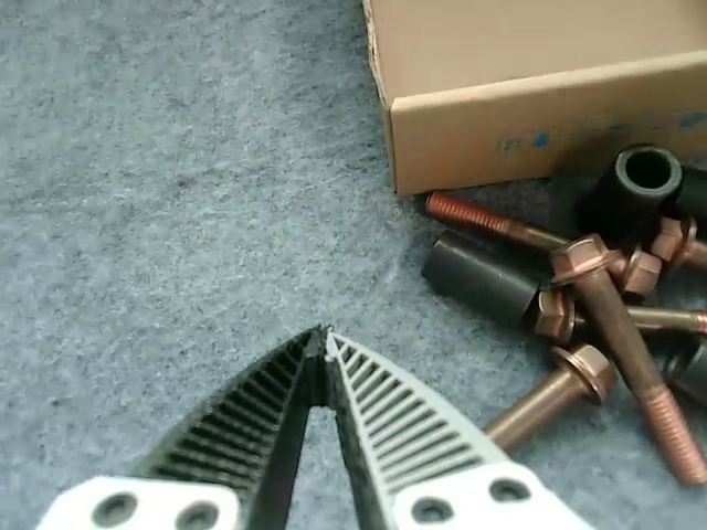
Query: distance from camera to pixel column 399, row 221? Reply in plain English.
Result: Approximately 7.0 inches.
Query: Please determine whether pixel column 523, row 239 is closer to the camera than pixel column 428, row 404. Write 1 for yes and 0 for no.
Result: 0
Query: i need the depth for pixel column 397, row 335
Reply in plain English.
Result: Close to 6.5 inches.
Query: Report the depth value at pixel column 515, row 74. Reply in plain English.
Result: Looks like 7.5 inches.
